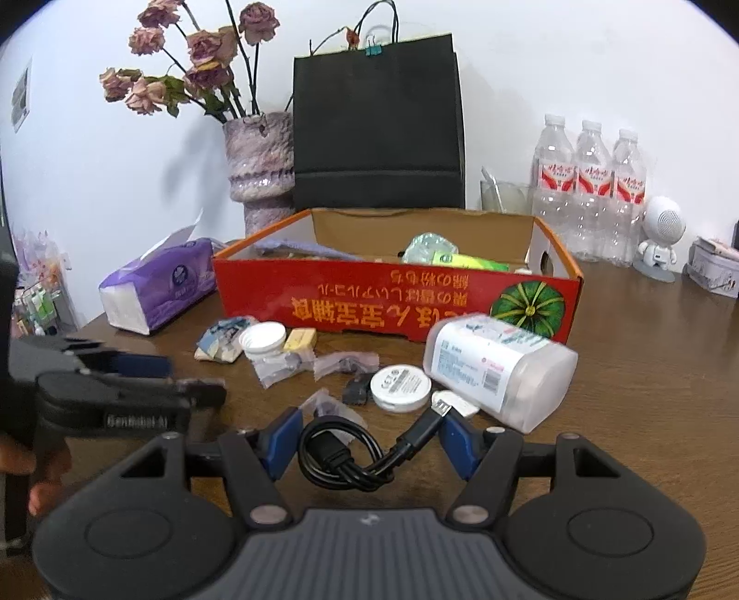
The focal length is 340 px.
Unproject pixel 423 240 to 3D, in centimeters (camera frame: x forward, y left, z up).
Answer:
(35.6, -5.6, 9.8)

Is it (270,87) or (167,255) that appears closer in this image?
(167,255)

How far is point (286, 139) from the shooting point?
1.615ft

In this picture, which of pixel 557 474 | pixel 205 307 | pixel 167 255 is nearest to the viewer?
pixel 557 474

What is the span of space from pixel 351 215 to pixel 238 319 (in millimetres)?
244

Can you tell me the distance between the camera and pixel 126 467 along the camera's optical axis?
6.3cm

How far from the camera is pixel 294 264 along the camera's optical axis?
277 mm

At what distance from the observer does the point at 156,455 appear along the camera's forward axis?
74 mm

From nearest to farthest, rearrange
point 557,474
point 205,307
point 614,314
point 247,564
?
point 247,564 < point 557,474 < point 614,314 < point 205,307

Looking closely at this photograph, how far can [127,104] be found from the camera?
34.4cm

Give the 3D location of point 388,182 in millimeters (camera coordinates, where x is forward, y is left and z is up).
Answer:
(449, -24, 211)

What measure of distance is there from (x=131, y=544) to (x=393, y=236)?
47.1 centimetres

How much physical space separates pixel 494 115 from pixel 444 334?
0.45 meters

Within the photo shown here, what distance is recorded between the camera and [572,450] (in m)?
0.07

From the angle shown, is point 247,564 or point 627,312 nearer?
point 247,564

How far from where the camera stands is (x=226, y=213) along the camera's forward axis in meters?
0.69

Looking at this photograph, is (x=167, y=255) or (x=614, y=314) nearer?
(x=614, y=314)

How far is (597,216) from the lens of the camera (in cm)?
42.1

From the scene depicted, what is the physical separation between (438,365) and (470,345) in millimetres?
28

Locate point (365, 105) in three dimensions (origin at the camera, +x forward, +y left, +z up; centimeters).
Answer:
(40.9, 0.9, 32.1)

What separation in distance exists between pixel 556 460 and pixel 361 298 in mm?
220

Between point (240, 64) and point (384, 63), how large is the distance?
358 mm

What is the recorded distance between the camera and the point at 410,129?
1.318 ft
